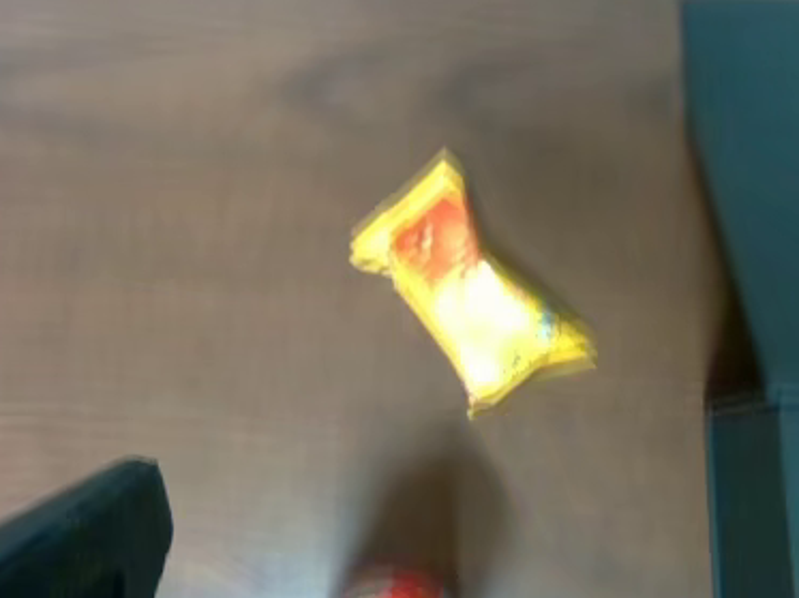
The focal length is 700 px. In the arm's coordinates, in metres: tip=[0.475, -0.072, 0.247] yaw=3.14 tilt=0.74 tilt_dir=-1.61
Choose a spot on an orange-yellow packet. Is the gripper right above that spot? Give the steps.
Orange-yellow packet: at (504, 335)
Where the gripper would land: (462, 468)
Offset right in the image ≈ 0.018 m
Offset up in the image ≈ 0.060 m
Image right, in the arm's axes = (cos(yaw), sin(yaw)) = (cos(3.14), sin(3.14)) = (-1.000, 0.002)
Image up, in the arm's axes = (-sin(yaw), cos(yaw)) = (-0.002, -1.000)
Move = offset right * image right + offset up * image up = 0.018 * (-1.000, 0.002) + 0.060 * (-0.002, -1.000) = (-0.018, -0.060) m
Goal = tip + move = (0.475, -0.072) + (-0.018, -0.060) = (0.457, -0.132) m
Length of the move = sqrt((-0.018)^2 + (-0.060)^2) = 0.063 m
Lined up (within 0.02 m)? 0.063 >= 0.02, so no
